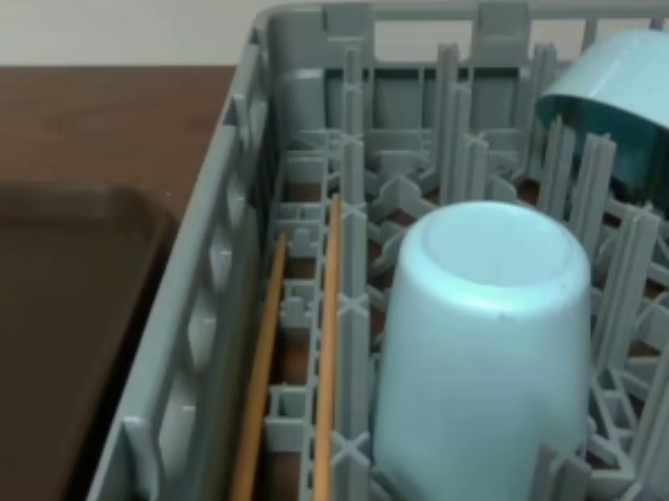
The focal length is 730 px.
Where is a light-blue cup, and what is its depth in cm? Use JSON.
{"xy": [483, 353], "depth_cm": 20.5}
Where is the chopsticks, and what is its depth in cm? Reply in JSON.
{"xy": [261, 396], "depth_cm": 28.8}
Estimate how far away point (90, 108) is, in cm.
56.7
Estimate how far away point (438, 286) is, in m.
0.210
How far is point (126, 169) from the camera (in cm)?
48.8
